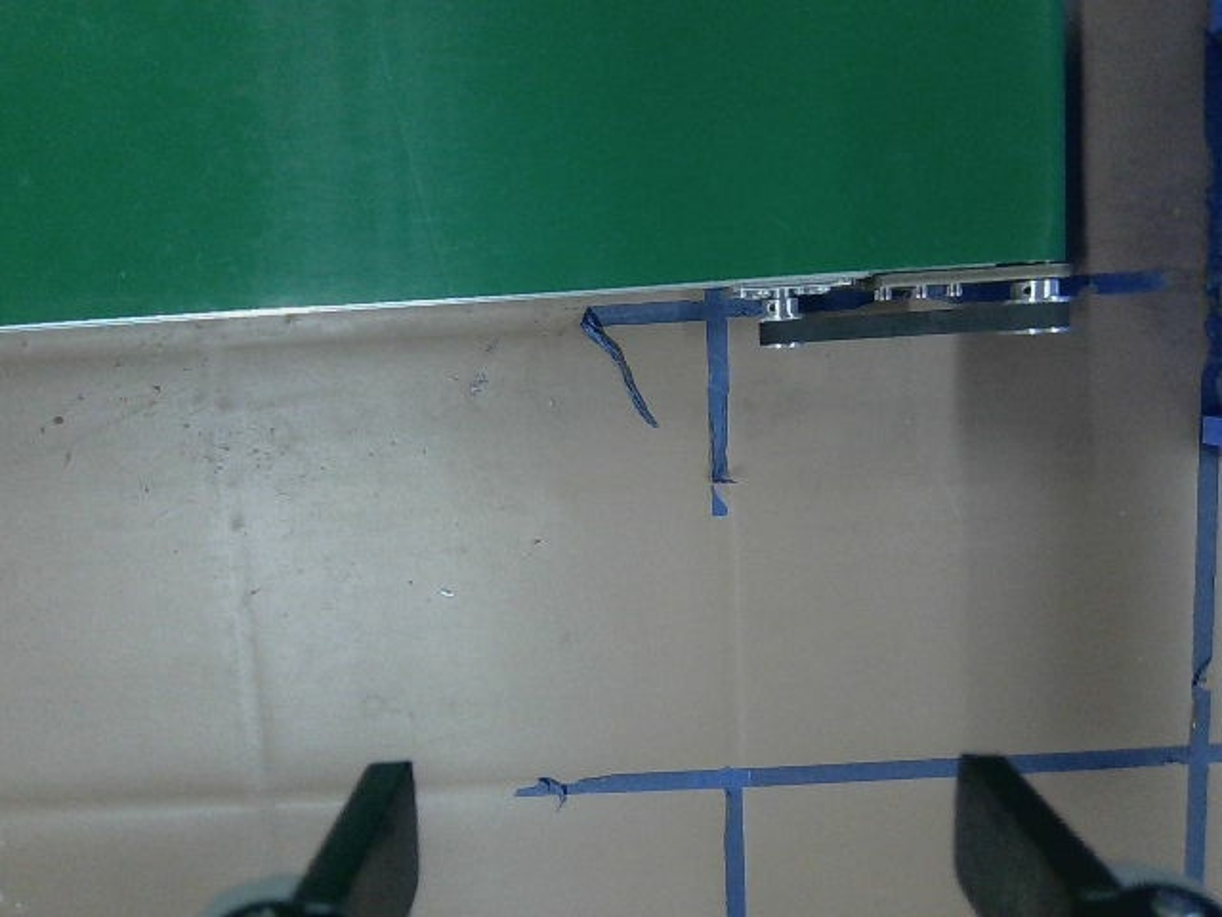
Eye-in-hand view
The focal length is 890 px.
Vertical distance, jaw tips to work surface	11.2 inches
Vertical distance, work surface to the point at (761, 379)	0.0 inches
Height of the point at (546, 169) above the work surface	2.8 inches
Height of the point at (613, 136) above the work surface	2.8 inches
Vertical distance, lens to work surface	17.2 inches
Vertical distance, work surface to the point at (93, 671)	0.0 inches
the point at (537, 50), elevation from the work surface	2.8 inches
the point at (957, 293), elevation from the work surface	2.7 inches
